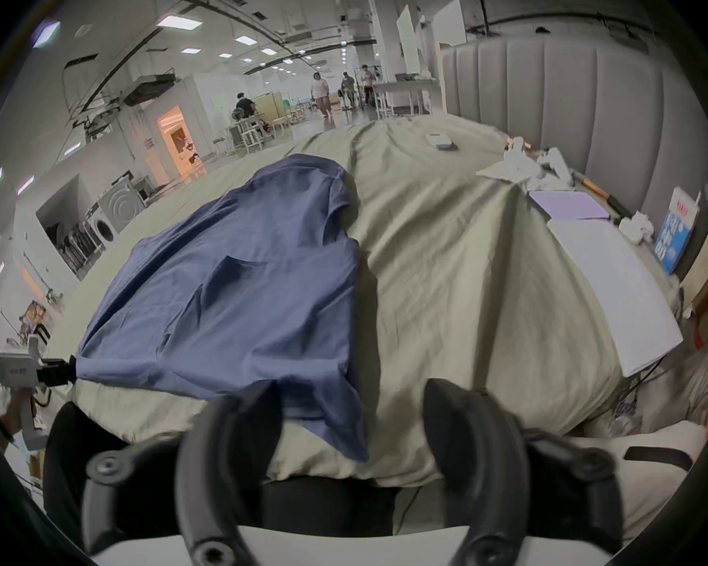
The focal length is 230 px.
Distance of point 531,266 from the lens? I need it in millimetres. 183 mm
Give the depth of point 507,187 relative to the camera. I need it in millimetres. 281 mm
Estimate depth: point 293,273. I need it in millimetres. 219 mm
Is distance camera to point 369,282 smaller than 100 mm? no
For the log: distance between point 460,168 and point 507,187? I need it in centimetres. 10.0 cm
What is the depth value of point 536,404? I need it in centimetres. 10.5 cm
